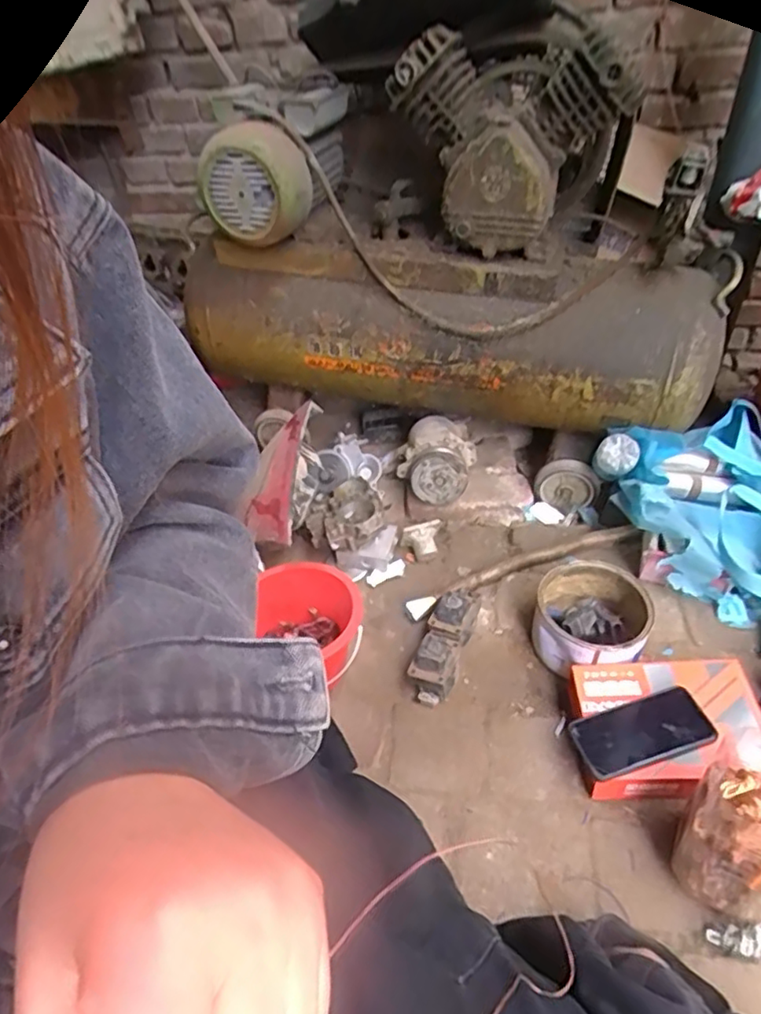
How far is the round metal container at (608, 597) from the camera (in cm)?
85.6
